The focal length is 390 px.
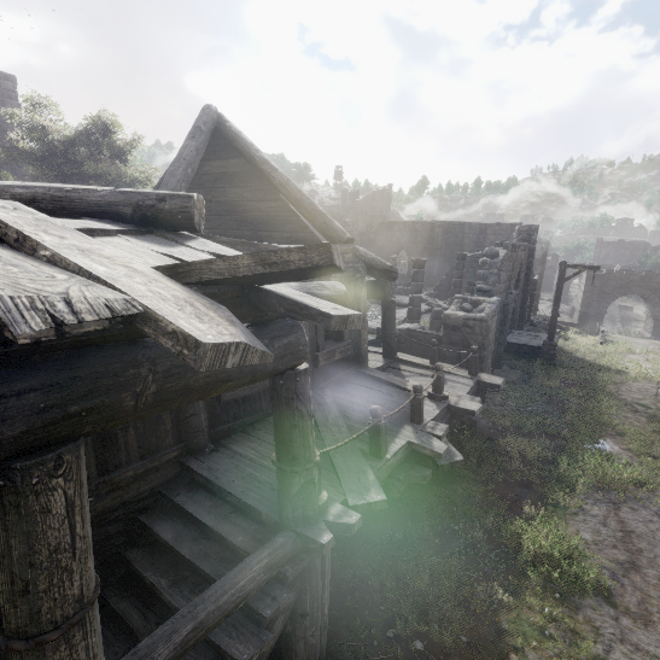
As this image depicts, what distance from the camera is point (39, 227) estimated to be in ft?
9.38

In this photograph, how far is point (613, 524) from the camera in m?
7.01

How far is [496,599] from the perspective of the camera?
570cm

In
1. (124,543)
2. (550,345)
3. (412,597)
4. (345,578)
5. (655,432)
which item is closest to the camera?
(124,543)

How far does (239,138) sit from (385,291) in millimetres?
5310

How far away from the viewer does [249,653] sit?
3.59 meters

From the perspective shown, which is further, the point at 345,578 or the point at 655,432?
the point at 655,432

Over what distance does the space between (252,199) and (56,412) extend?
8652mm

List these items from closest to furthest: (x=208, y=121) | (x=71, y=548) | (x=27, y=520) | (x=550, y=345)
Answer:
(x=27, y=520) → (x=71, y=548) → (x=208, y=121) → (x=550, y=345)

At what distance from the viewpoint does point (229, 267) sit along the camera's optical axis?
2479 millimetres

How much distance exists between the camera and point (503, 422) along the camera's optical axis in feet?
37.4

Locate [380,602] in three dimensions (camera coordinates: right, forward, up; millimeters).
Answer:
(765, 5658, -4061)

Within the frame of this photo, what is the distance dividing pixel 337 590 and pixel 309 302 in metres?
5.22

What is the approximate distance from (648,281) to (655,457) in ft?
96.2

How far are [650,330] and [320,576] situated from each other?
39.2 m

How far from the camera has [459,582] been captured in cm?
602

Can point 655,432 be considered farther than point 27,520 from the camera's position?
Yes

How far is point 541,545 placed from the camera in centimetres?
665

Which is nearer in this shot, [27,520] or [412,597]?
[27,520]

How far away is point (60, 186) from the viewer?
446 cm

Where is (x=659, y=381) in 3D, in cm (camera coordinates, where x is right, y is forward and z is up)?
(1378, 1535, -217)

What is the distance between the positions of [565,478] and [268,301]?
8784mm

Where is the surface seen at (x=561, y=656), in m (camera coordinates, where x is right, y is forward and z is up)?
(3.00, 4.76, -4.22)
